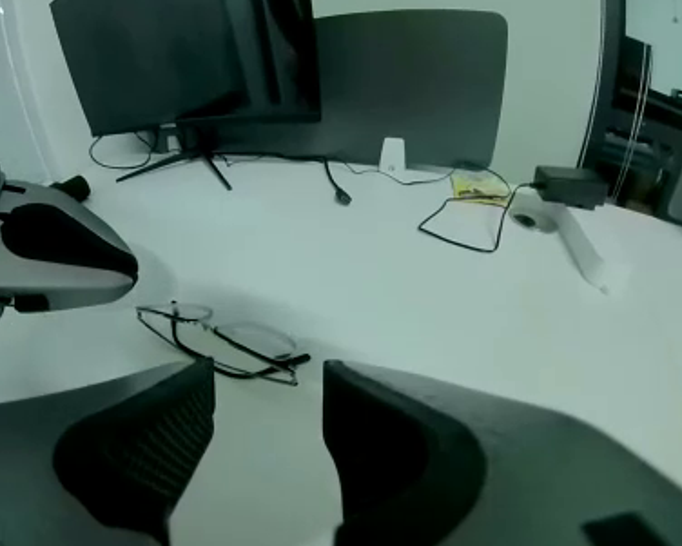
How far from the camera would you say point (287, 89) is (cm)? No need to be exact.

Close to 35 centimeters.

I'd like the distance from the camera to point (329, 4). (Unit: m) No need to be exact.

Depth: 0.45 meters.

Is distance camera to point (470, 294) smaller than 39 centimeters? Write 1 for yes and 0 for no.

1

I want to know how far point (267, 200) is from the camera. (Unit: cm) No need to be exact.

40 centimeters or so.

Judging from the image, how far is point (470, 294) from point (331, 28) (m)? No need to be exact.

Looks like 0.42 meters.

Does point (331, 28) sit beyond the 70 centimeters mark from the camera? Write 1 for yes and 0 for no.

0

